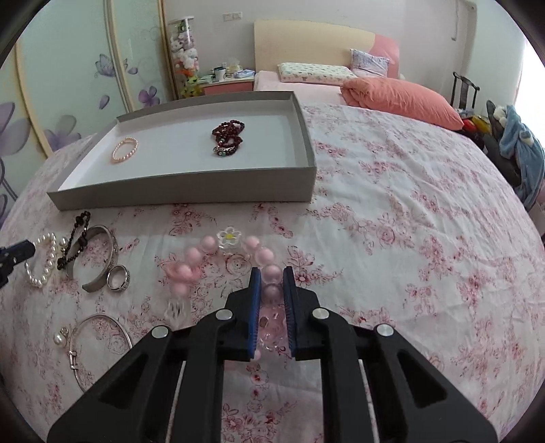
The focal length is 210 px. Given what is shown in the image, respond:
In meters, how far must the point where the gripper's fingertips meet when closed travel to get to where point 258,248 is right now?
0.02

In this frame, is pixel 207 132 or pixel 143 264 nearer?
pixel 143 264

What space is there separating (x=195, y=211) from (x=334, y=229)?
0.365ft

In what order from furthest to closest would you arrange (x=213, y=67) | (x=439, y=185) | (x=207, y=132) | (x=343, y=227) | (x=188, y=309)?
(x=213, y=67) → (x=207, y=132) → (x=439, y=185) → (x=343, y=227) → (x=188, y=309)

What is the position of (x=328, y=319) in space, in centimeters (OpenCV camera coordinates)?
(2.1, 3.8, 7.2)

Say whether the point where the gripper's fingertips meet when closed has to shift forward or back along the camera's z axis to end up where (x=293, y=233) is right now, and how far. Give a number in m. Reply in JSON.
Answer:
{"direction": "forward", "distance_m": 0.020}

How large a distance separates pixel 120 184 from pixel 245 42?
2.12 m

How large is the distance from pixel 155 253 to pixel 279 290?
0.315 ft

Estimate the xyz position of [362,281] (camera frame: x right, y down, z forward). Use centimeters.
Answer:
(5.9, 3.9, 12.4)

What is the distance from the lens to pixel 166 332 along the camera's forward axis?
2.53 inches

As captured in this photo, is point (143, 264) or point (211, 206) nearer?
point (143, 264)

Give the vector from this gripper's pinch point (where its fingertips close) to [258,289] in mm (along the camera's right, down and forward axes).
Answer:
(-8, -3, -30)

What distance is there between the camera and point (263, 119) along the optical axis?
10.57 inches

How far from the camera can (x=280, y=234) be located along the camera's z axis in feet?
0.49

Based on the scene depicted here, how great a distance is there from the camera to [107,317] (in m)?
0.10

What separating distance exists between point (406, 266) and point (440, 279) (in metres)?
0.04

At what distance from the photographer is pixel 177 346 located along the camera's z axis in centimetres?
6.4

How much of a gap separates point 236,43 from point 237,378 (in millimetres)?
2263

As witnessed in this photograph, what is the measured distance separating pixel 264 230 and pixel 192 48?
210.5 centimetres

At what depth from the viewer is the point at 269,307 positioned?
0.12 metres

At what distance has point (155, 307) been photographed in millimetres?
113

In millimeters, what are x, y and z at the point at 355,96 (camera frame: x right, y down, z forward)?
(491, -735, 1014)

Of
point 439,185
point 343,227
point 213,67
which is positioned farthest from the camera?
point 213,67

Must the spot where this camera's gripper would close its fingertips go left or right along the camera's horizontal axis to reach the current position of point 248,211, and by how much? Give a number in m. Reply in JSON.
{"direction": "left", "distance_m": 0.020}

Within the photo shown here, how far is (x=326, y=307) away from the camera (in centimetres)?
11.5

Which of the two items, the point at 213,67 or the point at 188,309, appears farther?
the point at 213,67

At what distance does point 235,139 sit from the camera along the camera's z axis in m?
0.22
